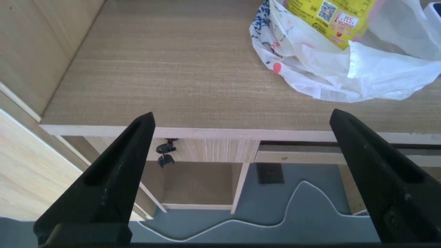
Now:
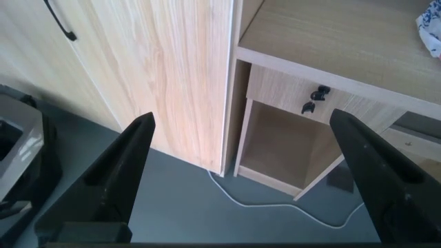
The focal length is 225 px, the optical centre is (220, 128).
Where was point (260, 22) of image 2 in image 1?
[74, 78]
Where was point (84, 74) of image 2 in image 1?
out of view
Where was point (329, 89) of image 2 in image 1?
[173, 139]
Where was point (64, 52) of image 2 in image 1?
out of view
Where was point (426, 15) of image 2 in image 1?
[257, 23]
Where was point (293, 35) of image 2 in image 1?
[114, 85]
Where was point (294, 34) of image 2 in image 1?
[116, 84]
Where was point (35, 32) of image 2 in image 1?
out of view
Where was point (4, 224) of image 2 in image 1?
out of view
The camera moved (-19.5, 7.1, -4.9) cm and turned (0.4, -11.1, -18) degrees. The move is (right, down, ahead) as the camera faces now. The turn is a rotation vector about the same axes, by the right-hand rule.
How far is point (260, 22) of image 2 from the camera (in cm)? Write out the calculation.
In image 1: (74, 78)
Lens distortion: small
Corrected for the turn = (74, 78) rotated by (-0.4, 11.1, 18) degrees = (149, 52)
Shift in x = 149 - 260 = -111 px
Pixels from centre = 149 - 220 = -71 px
Depth = (focal length * move right - pixels from centre * move ahead) / shift = (225 * (-19.5) - (-71) * (-4.9)) / (-111) = (-4387.5 - 347.9) / (-111) = -4735.4 / (-111) = 42.7 cm
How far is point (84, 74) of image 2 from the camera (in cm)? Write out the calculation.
In image 1: out of view, so can't triangulate
Depth by eye: about 61.8 cm
